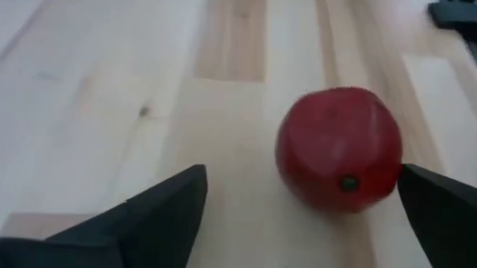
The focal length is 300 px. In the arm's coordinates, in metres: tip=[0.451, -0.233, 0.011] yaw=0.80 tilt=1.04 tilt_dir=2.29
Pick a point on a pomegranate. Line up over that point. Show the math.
Pomegranate: at (340, 150)
Where the gripper would land: (307, 177)
Error right in the image ~ 0.006 m
Error up in the image ~ -0.001 m
Image right, in the arm's axes = (cos(yaw), sin(yaw)) = (cos(0.80), sin(0.80)) = (0.697, 0.717)
Image up, in the arm's axes = (-sin(yaw), cos(yaw)) = (-0.717, 0.697)
Move = error right * image right + error up * image up = 0.006 * (0.697, 0.717) + (-0.001) * (-0.717, 0.697) = (0.005, 0.004) m
New position = tip + move = (0.451, -0.233) + (0.005, 0.004) = (0.456, -0.229) m
Distance to move = sqrt(0.005**2 + 0.004**2) = 0.006 m
Lined up to begin with (within 0.02 m)? 0.006 < 0.02, so yes
